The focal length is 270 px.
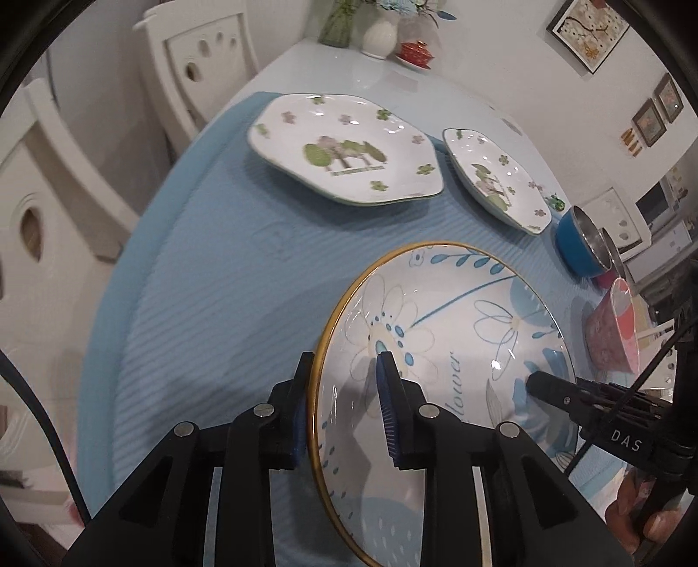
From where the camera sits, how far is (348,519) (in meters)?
0.080

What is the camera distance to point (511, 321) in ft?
0.526

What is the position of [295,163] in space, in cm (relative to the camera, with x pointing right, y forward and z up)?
(-4.5, 21.5, 11.3)

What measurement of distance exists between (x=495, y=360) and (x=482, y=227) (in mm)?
165

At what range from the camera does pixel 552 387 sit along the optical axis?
13.0 cm

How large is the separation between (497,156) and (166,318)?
445 mm

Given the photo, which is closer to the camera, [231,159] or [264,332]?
[264,332]

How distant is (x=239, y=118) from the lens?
0.755ft

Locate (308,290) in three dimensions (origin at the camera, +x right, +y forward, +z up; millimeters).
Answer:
(-25, 174, 1)

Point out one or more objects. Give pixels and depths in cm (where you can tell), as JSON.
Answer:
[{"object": "round sunflower plate", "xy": [458, 340], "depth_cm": 15.1}, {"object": "vase", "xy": [379, 37]}, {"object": "blue mat", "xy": [209, 279], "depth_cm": 15.7}]

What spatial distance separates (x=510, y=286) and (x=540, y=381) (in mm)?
70

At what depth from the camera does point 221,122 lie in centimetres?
22.2

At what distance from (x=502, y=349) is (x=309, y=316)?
0.430 feet

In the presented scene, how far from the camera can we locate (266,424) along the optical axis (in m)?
0.069

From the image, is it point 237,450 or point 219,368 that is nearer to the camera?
point 237,450

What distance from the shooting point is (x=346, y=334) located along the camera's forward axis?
11.8 centimetres

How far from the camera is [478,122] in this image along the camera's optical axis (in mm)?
474

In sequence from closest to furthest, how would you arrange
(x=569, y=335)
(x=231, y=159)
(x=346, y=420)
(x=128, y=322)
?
1. (x=346, y=420)
2. (x=128, y=322)
3. (x=231, y=159)
4. (x=569, y=335)
